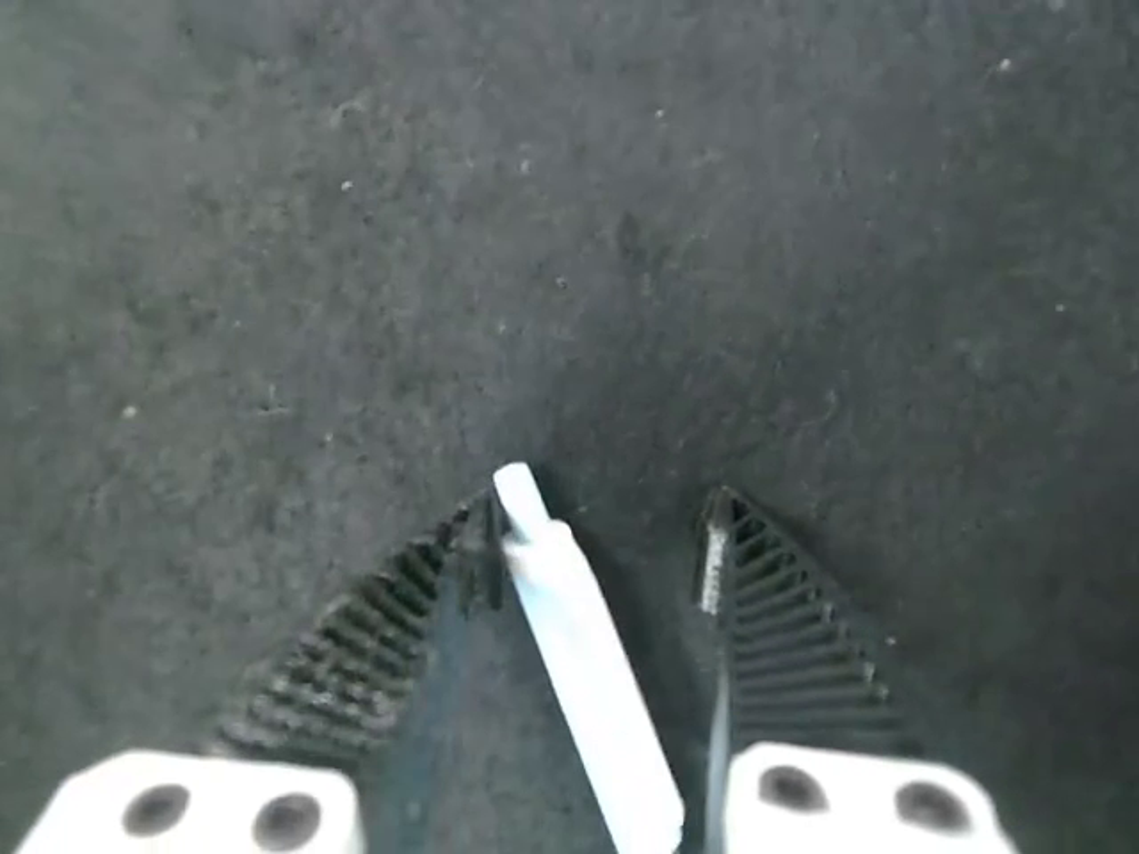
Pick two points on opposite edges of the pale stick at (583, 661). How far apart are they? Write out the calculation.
Real span ~ 1.2 cm
Edge pixels: (549, 675), (622, 646)
Span in pixels = sqrt((622 - 549)**2 + (675 - 646)**2) = 79 px
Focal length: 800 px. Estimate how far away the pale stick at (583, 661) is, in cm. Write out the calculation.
Depth = focal length * real span / span in pixels = 800 * 1.2 / 79 = 12.2 cm
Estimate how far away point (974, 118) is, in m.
0.116
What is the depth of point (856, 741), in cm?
8.5
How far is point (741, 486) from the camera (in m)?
0.124
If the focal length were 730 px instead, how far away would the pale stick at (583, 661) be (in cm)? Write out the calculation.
Depth = focal length * real span / span in pixels = 730 * 1.2 / 79 = 11.1 cm
